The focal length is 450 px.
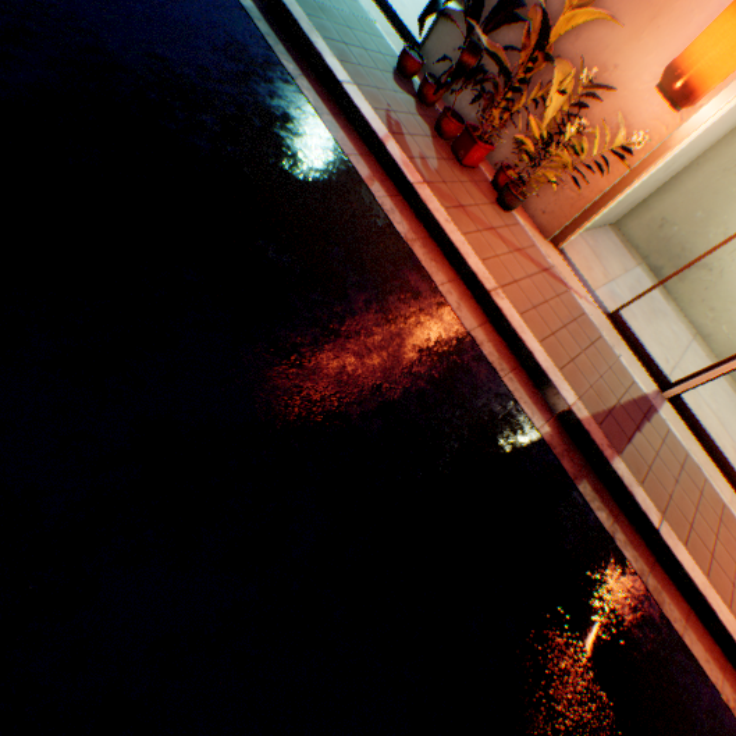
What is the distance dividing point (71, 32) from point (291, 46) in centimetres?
235

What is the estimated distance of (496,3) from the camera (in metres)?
5.42

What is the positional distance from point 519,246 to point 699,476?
341 cm

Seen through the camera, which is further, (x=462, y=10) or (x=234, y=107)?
(x=462, y=10)

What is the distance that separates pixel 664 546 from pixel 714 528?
114 cm

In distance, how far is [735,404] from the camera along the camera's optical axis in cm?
680

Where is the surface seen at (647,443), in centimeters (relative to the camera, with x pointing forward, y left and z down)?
(465, -306, 83)

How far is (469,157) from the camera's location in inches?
212

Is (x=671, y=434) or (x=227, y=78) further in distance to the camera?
(x=671, y=434)

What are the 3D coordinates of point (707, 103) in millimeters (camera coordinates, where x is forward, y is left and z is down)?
(4403, -3423, -2647)

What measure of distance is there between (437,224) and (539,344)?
160cm

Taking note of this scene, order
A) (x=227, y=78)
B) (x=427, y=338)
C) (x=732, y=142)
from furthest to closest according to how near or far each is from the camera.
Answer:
(x=732, y=142) > (x=227, y=78) > (x=427, y=338)

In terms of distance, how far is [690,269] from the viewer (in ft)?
23.9

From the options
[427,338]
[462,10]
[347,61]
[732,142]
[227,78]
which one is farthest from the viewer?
[732,142]

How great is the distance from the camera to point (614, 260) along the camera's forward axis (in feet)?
22.8

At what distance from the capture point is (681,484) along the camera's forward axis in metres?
4.60

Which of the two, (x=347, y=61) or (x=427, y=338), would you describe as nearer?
(x=427, y=338)

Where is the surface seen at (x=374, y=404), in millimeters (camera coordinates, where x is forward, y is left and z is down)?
(3226, -61, 270)

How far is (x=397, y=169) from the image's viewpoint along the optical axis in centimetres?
471

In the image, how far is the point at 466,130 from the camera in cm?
533

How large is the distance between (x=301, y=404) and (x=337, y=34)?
15.9 feet

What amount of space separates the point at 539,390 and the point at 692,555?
2148 millimetres

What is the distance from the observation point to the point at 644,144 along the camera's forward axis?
479cm
